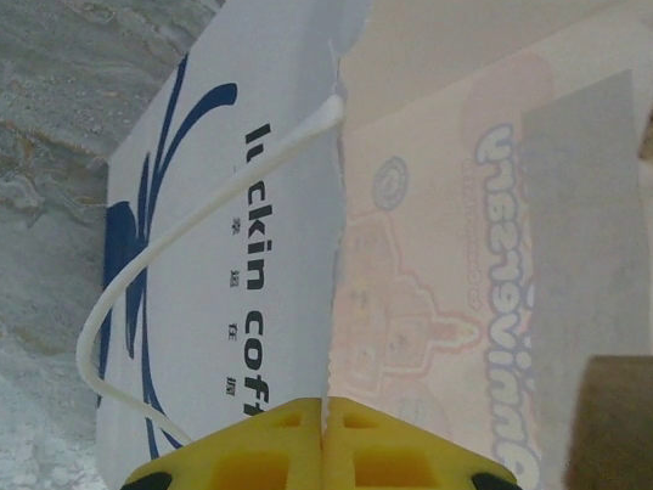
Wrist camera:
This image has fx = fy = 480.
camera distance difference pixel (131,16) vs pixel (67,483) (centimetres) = 6.1
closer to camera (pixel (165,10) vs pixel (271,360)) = pixel (271,360)
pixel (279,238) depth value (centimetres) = 11.1
